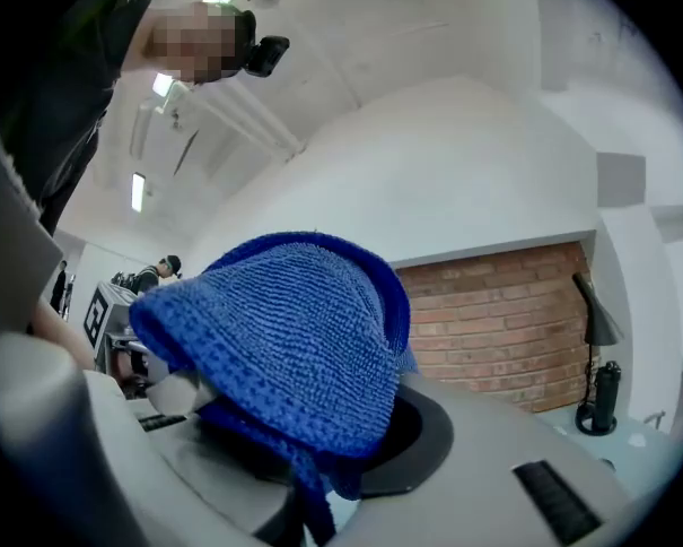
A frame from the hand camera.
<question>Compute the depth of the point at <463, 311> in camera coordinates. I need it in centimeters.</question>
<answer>Roughly 58.7 cm from the viewpoint.</answer>
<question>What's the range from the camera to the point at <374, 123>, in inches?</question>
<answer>The camera is 42.8 in from the point at <374, 123>.</answer>
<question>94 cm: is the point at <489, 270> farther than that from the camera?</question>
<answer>no</answer>
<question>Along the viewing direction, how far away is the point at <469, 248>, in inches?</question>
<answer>Roughly 21.0 in.</answer>
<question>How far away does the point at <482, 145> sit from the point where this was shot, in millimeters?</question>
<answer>Looks like 582 mm.</answer>
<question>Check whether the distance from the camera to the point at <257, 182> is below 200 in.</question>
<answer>yes</answer>
